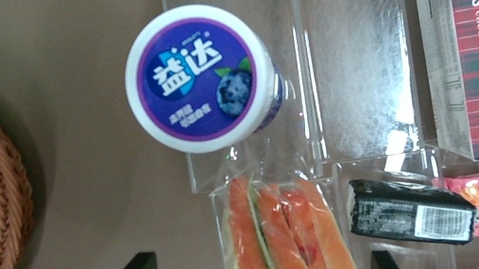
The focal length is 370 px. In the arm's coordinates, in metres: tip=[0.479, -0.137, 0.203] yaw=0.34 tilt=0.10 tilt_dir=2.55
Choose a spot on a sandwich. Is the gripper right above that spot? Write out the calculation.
Sandwich: at (296, 267)
Where the gripper would land: (267, 254)
Error right in the picture ≈ 0.013 m
Error up in the picture ≈ 0.000 m
Picture right, in the arm's axes = (cos(yaw), sin(yaw)) = (cos(0.34), sin(0.34)) = (0.943, 0.333)
Picture up, in the arm's axes = (-sin(yaw), cos(yaw)) = (-0.333, 0.943)
Move = error right × picture right + error up × picture up = 0.013 × (0.943, 0.333) + 0.000 × (-0.333, 0.943) = (0.012, 0.004) m
Target = tip + move = (0.479, -0.137) + (0.012, 0.004) = (0.491, -0.133) m
Length of the move = √(0.012² + 0.004²) = 0.013 m
Lined up (within 0.02 m)? 0.013 < 0.02, so yes
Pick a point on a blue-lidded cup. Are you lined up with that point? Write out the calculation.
Blue-lidded cup: at (199, 78)
Where the gripper would land: (267, 254)
Error right in the picture ≈ -0.020 m
Error up in the picture ≈ 0.073 m
Picture right, in the arm's axes = (cos(yaw), sin(yaw)) = (cos(0.34), sin(0.34)) = (0.943, 0.333)
Picture up, in the arm's axes = (-sin(yaw), cos(yaw)) = (-0.333, 0.943)
Move = error right × picture right + error up × picture up = -0.020 × (0.943, 0.333) + 0.073 × (-0.333, 0.943) = (-0.043, 0.062) m
Target = tip + move = (0.479, -0.137) + (-0.043, 0.062) = (0.436, -0.075) m
Length of the move = √((-0.043)² + 0.062²) = 0.075 m
Lined up (within 0.02 m)? 0.075 ≥ 0.02, so no
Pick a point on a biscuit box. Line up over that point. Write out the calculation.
Biscuit box: at (467, 16)
Where the gripper would land: (267, 254)
Error right in the picture ≈ 0.125 m
Error up in the picture ≈ 0.122 m
Picture right, in the arm's axes = (cos(yaw), sin(yaw)) = (cos(0.34), sin(0.34)) = (0.943, 0.333)
Picture up, in the arm's axes = (-sin(yaw), cos(yaw)) = (-0.333, 0.943)
Move = error right × picture right + error up × picture up = 0.125 × (0.943, 0.333) + 0.122 × (-0.333, 0.943) = (0.077, 0.157) m
Target = tip + move = (0.479, -0.137) + (0.077, 0.157) = (0.556, 0.020) m
Length of the move = √(0.077² + 0.157²) = 0.175 m
Lined up to begin with (within 0.02 m)? 0.175 ≥ 0.02, so no
